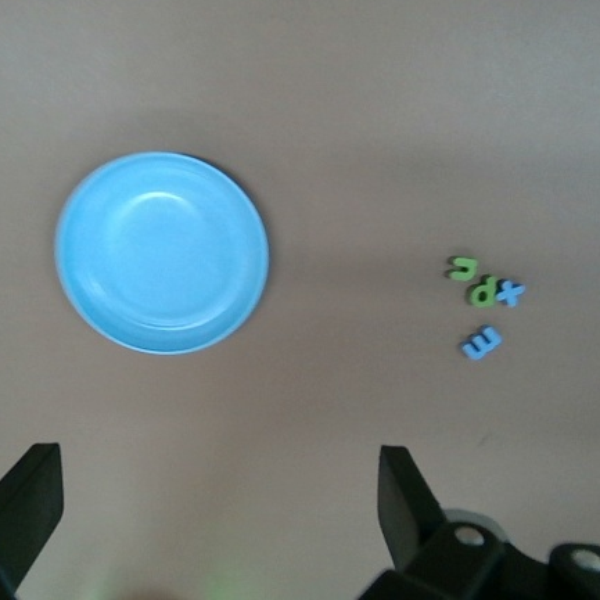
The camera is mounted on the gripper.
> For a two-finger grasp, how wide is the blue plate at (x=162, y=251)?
20.5 centimetres wide.
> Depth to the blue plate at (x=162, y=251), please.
53.4 centimetres or so.
